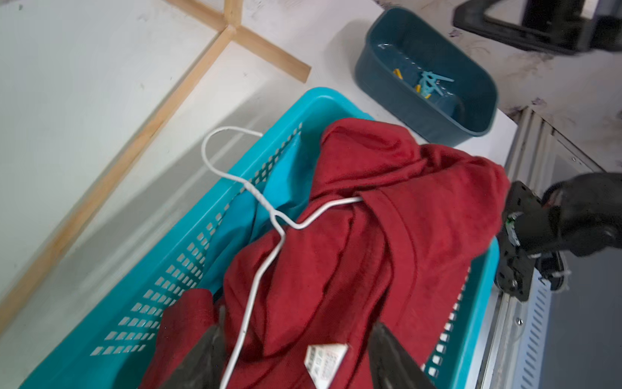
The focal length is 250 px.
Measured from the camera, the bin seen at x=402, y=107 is 42.6 centimeters away.
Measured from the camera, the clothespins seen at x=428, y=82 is 50.1 centimeters away.
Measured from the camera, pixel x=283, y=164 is 23.7 centimeters away.
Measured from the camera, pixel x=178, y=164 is 30.5 centimeters away.
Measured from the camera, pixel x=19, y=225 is 23.4 centimeters away.
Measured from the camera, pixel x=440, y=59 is 48.4 centimeters away.
